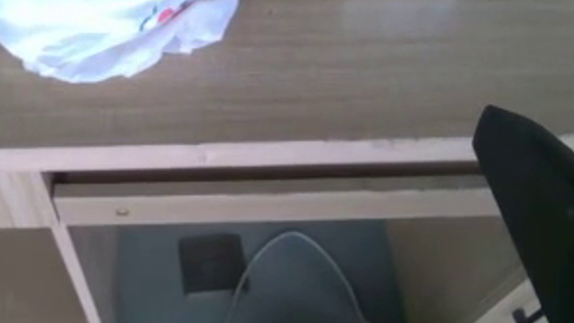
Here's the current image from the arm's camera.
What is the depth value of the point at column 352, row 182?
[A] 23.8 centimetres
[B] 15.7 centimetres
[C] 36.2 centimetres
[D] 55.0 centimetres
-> D
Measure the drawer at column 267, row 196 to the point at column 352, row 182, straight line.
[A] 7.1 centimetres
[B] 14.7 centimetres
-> A
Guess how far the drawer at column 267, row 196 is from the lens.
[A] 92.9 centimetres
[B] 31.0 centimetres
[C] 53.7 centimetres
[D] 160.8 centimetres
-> C
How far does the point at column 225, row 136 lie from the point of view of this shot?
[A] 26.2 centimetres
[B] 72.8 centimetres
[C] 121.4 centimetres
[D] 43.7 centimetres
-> D
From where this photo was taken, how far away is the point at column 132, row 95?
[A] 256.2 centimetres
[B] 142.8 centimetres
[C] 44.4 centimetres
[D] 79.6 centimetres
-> C
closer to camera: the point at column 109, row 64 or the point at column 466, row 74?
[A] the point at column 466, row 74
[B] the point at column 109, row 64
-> B
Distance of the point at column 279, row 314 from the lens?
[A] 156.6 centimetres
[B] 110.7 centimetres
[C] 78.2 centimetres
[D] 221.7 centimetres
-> B
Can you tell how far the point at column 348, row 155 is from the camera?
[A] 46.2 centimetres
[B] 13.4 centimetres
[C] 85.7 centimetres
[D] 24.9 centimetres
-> A
